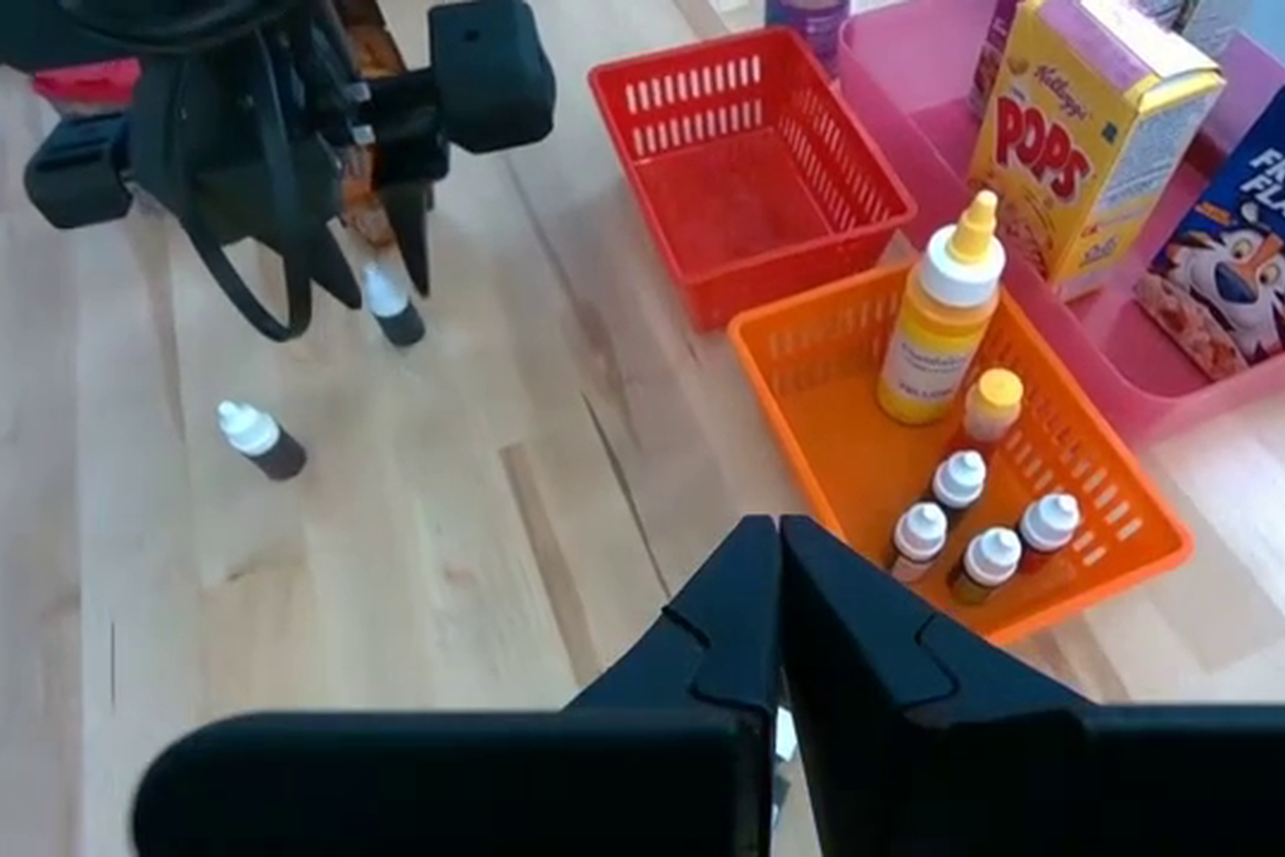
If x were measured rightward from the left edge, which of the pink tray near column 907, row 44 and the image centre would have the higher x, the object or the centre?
The object
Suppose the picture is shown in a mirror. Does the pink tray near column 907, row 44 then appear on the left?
Yes
